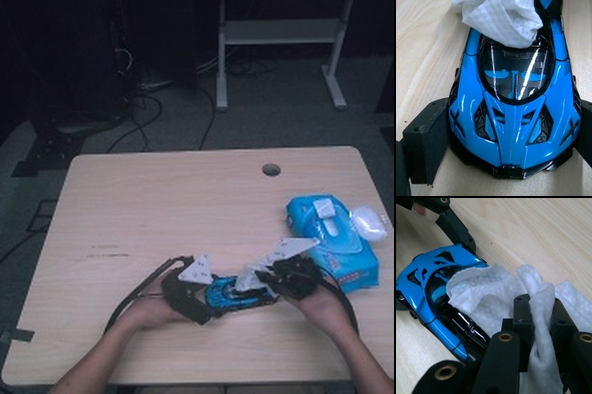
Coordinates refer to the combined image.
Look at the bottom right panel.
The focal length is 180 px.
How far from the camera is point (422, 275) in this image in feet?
0.468

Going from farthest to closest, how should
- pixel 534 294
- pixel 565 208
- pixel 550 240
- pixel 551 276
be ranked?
1. pixel 565 208
2. pixel 550 240
3. pixel 551 276
4. pixel 534 294

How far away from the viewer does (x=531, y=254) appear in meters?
0.176

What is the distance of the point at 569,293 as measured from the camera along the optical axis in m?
0.107

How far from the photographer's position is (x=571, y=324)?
0.235 feet

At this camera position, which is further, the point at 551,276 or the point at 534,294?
the point at 551,276

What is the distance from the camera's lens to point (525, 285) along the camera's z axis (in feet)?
0.326

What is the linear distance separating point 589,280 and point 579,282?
0.033 ft

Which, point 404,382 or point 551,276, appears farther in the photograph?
point 551,276

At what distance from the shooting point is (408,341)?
143mm

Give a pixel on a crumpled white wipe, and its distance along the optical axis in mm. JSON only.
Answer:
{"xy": [508, 298], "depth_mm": 102}

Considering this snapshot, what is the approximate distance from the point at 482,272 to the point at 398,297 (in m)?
0.064

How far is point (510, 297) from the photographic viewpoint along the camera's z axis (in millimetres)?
102

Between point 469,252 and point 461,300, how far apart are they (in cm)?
5.9

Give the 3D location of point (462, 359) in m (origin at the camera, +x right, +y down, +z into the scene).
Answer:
(-0.016, 0.034, 0.097)

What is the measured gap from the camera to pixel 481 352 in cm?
9.7

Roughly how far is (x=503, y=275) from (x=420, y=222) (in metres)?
0.141

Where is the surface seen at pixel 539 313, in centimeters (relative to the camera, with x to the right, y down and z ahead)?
(2.2, 0.8, 8.4)
